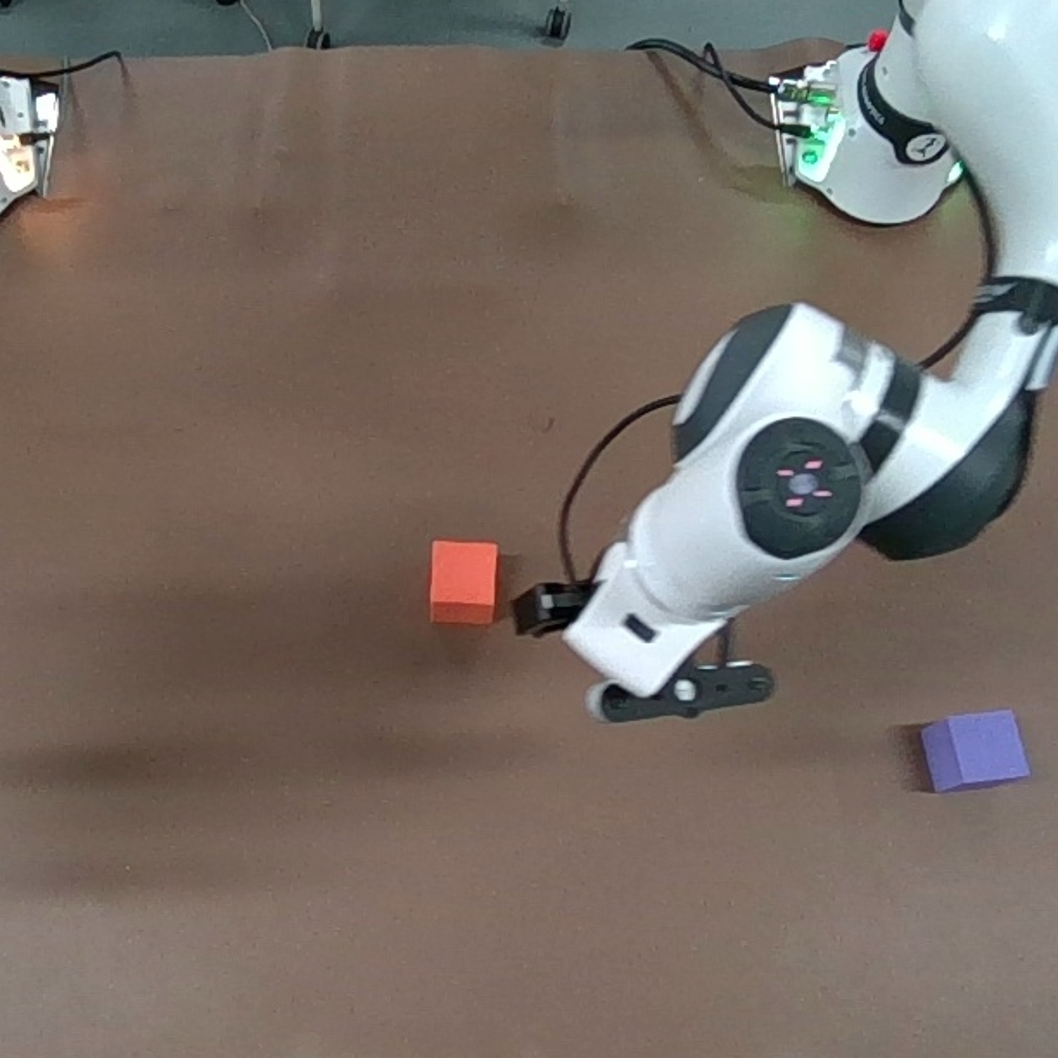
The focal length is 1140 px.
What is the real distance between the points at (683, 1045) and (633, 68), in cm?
108.0
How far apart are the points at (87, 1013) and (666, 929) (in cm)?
51.8
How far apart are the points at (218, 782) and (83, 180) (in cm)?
72.7
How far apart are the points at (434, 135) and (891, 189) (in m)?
0.508
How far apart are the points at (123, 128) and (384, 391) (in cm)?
47.1
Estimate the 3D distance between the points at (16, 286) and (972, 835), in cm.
113.2
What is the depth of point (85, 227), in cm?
129.8
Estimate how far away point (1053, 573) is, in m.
1.130
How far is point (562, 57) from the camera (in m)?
1.358
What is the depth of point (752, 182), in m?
1.310
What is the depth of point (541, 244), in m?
1.272
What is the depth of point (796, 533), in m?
0.552
